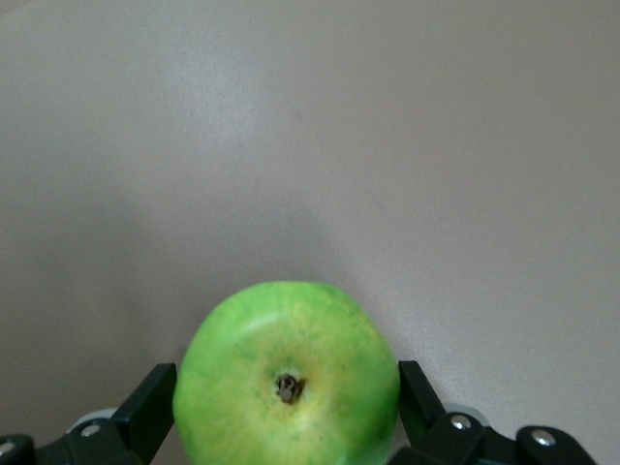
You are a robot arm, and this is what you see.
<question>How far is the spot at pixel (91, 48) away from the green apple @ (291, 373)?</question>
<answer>Around 0.253 metres.</answer>
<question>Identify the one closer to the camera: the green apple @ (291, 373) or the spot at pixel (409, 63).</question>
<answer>The green apple @ (291, 373).</answer>
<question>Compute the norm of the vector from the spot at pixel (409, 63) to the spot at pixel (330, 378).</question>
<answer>Around 0.187 metres.</answer>
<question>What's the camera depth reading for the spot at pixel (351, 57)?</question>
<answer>Around 0.226 metres.</answer>
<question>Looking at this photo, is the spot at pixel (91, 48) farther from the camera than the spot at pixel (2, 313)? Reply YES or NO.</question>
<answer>YES.</answer>
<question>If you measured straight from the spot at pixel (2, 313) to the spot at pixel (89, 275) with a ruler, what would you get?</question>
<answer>Around 0.048 metres.</answer>
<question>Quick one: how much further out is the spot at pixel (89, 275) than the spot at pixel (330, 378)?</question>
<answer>Around 0.079 metres.</answer>
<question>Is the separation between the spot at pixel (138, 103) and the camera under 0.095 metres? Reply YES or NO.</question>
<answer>NO.</answer>
